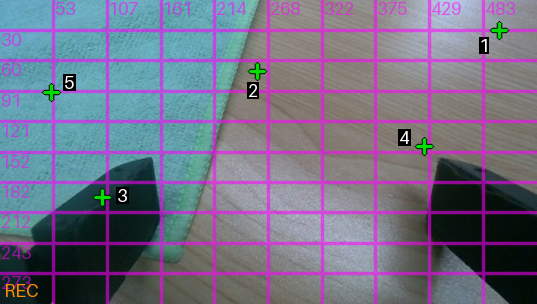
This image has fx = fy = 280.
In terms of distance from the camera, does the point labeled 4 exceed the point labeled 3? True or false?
True

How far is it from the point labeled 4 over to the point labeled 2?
7.7 cm

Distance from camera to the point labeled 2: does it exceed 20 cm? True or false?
False

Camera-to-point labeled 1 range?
13.7 cm

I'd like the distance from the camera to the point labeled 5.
10.7 cm

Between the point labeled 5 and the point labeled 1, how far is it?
20.7 cm

